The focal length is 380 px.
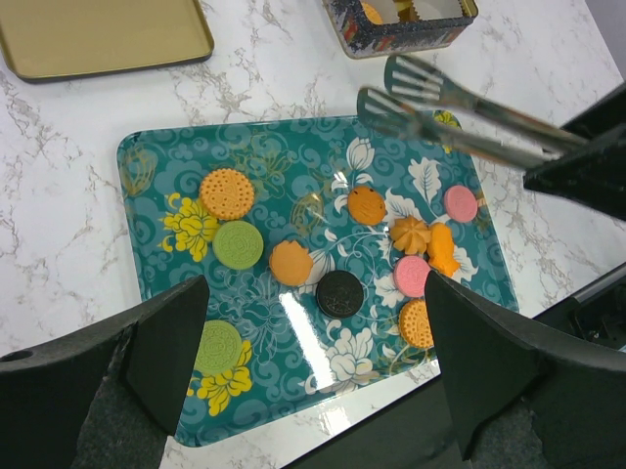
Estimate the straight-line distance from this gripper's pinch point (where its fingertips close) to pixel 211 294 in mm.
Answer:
205

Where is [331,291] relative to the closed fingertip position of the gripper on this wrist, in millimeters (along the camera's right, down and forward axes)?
(13, 33, 206)

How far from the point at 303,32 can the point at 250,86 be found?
0.331 feet

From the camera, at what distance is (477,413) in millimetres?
100

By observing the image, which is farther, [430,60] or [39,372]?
[430,60]

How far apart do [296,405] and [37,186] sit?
0.923ft

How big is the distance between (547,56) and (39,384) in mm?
718

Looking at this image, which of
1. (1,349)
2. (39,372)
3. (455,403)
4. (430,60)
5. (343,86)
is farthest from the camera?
(430,60)

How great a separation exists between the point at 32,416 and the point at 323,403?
0.318 meters

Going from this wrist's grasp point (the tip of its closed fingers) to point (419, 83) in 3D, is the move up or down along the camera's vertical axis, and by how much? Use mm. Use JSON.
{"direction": "up", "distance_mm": 136}

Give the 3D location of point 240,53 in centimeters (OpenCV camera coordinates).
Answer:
(-8.2, -19.1, 39.8)

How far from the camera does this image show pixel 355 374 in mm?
360

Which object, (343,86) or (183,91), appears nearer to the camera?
(183,91)

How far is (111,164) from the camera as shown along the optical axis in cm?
32.9

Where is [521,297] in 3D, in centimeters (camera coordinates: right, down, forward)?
(24.4, 7.4, 45.6)

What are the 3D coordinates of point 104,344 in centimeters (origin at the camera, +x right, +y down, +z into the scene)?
(-4.6, 2.3, 8.1)

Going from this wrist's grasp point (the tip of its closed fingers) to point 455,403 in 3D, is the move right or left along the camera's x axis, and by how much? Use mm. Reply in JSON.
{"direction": "right", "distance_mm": 44}

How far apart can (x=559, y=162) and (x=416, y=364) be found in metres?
0.219

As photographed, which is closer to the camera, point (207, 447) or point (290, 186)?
point (207, 447)

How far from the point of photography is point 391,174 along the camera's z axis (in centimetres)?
42.3

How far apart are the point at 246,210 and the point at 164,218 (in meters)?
0.071

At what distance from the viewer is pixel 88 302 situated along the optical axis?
0.301 m

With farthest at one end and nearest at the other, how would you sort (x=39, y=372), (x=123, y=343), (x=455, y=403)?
(x=455, y=403)
(x=123, y=343)
(x=39, y=372)

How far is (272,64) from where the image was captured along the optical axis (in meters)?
0.408

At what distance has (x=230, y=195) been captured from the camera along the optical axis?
344mm

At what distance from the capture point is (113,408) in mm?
81

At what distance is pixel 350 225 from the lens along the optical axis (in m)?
0.392
